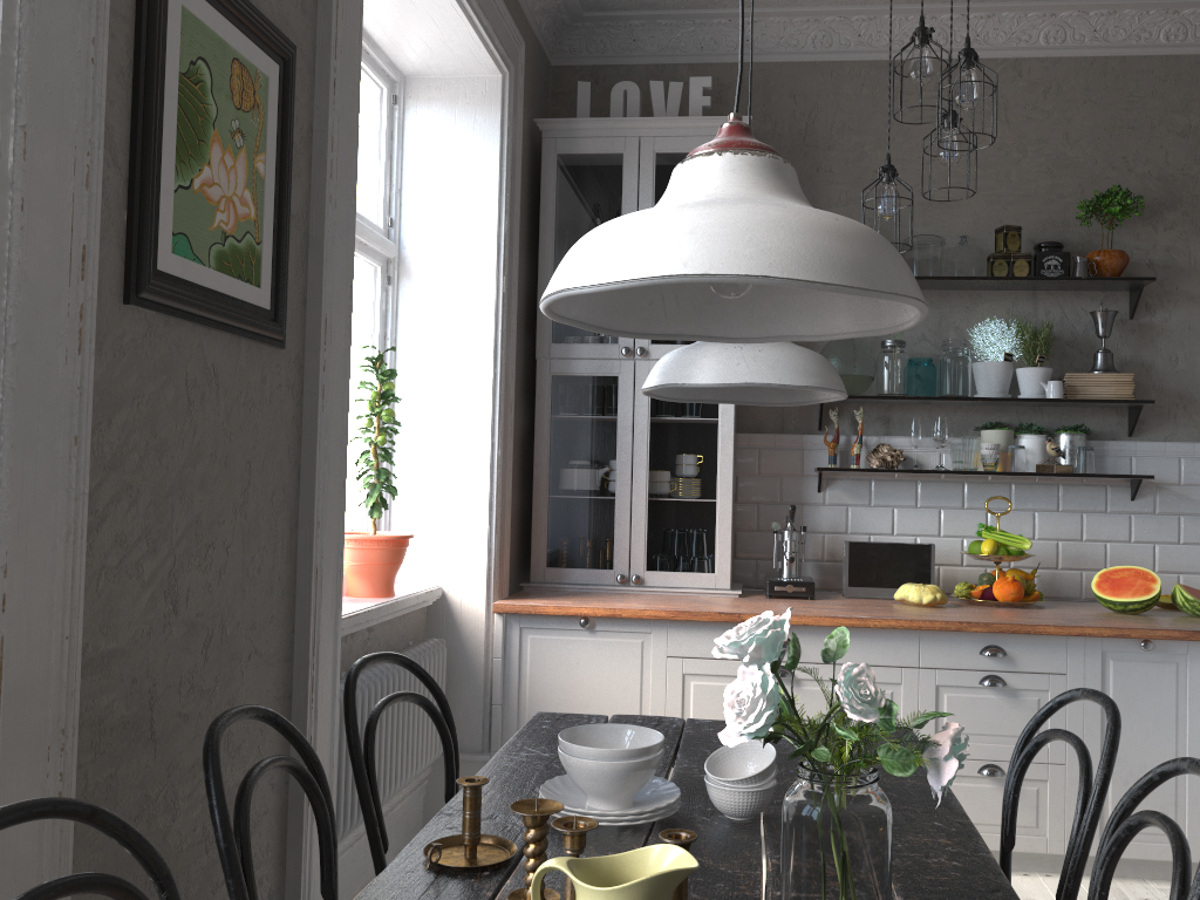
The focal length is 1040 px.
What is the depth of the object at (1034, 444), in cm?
429.6
